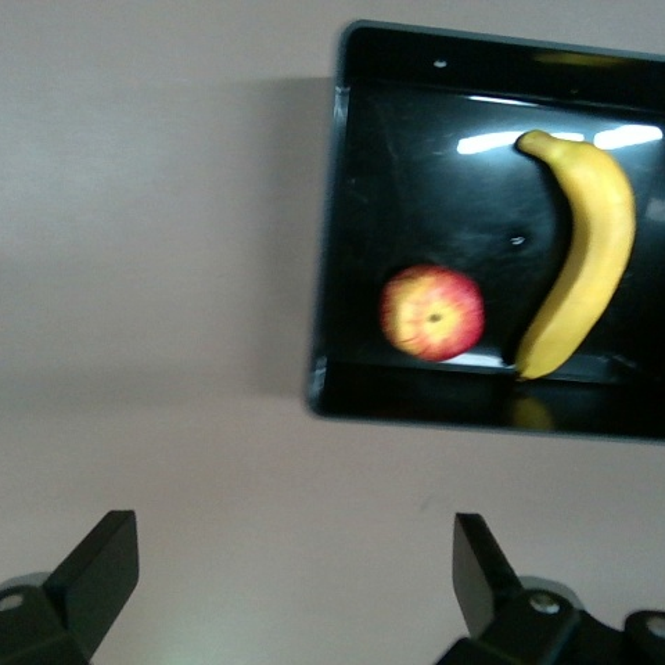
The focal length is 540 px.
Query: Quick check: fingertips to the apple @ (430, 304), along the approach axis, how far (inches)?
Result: 8.5 in.
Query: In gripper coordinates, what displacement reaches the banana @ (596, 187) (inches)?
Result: Right by 8.0 in, then up by 5.9 in, then forward by 9.2 in.
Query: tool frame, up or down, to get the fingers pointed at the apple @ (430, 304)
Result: Up.
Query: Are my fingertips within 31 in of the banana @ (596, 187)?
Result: Yes.
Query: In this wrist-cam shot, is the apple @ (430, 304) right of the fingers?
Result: Yes.
